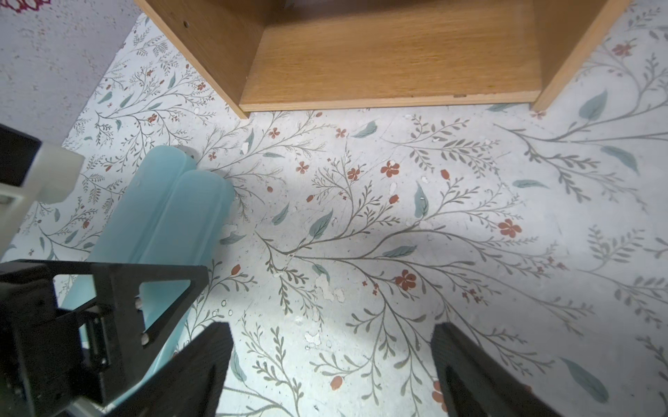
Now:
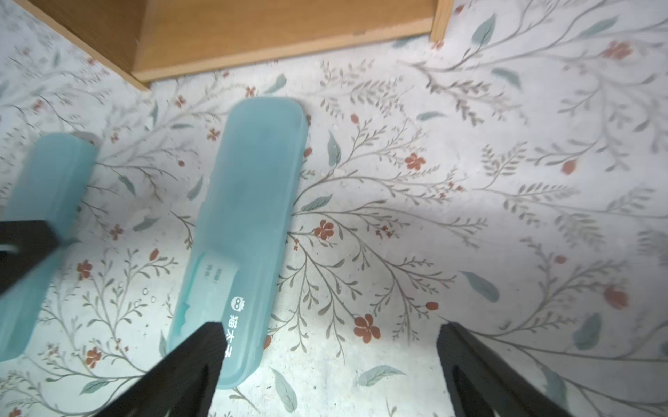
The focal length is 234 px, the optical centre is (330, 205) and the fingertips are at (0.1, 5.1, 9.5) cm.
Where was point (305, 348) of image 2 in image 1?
[377, 399]
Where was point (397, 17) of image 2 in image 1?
[501, 85]
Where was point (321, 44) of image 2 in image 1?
[419, 100]
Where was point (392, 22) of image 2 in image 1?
[496, 89]
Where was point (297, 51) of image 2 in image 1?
[392, 104]
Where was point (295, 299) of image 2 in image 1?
[370, 345]
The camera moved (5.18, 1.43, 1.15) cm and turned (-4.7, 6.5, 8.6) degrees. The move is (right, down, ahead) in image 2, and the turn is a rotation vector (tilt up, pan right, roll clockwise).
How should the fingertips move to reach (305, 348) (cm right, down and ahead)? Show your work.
Match in image 1: (377, 399)
Lens distortion: small
Corrected for the turn = (377, 399) rotated by (4.7, -6.5, -8.6) degrees = (373, 359)
Disparity in x = 373 − 305 = 68 px
Pixels from centre = 373 − 330 = 43 px
Depth = (focal length × move right − pixels from centre × move ahead) / disparity = (234 × 5.18 − 43 × 1.15) / 68 = (1212.12 − 49.45) / 68 = 1162.67 / 68 = 17.1 cm
Right of the camera ≈ -1.8 cm
Down from the camera ≈ 9.7 cm
Offset = (right, down, depth) − fingertips = (-1.8, 9.7, 17.1) − (0.1, 5.1, 9.5) = (-1.9, 4.6, 7.6) cm
Between the fingers? no
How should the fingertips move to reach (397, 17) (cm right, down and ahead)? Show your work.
Match in image 1: (501, 85)
Lens distortion: small
Corrected for the turn = (501, 85) rotated by (4.7, -6.5, -8.6) degrees = (450, 47)
Disparity in x = 450 − 397 = 53 px
Pixels from centre = 450 − 330 = 120 px
Depth = (focal length × move right − pixels from centre × move ahead) / disparity = (234 × 5.18 − 120 × 1.15) / 53 = (1212.12 − 138) / 53 = 1074.12 / 53 = 20.3 cm
Right of the camera ≈ 5.8 cm
Down from the camera ≈ -15.3 cm
Offset = (right, down, depth) − fingertips = (5.8, -15.3, 20.3) − (0.1, 5.1, 9.5) = (5.7, -20.4, 10.8) cm
Between the fingers? no
